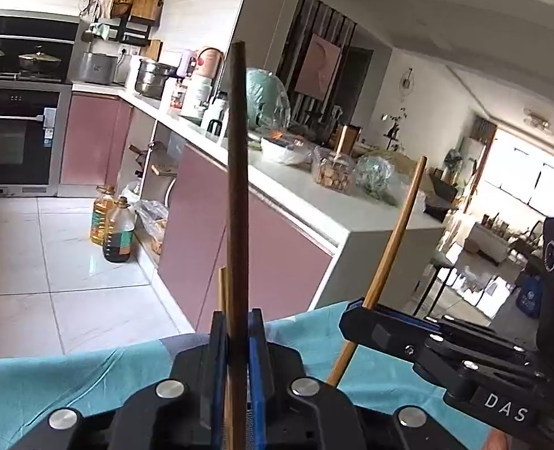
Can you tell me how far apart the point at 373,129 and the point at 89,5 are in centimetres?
374.9

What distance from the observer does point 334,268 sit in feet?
2.533

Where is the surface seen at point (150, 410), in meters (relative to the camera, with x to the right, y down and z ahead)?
(-0.028, 0.043, 0.069)

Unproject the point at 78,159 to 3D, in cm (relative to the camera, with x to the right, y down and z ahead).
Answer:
(-133.0, -45.3, 204.5)

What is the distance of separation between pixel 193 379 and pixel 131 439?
1.14 inches

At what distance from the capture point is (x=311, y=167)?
1.177m

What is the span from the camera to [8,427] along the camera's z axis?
20.1cm

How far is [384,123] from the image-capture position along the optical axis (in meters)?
4.562

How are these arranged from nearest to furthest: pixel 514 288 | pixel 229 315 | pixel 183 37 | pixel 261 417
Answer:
pixel 261 417, pixel 229 315, pixel 183 37, pixel 514 288

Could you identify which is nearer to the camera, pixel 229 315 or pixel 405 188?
pixel 229 315

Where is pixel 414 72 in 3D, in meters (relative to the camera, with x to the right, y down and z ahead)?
(2.057, -2.204, 4.454)

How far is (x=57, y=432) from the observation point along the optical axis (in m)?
0.055

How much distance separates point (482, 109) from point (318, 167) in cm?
595.1

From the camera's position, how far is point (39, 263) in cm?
144.3

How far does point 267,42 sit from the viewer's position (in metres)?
1.741

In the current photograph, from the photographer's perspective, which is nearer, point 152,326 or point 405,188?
point 405,188

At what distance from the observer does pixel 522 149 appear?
479.2 cm

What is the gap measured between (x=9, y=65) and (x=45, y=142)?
631mm

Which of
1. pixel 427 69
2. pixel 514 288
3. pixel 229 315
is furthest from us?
pixel 427 69

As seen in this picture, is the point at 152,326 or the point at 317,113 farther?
the point at 317,113

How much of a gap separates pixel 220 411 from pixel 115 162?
2.346 meters

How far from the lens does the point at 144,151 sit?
1763mm

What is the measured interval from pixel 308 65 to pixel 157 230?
272.6 centimetres
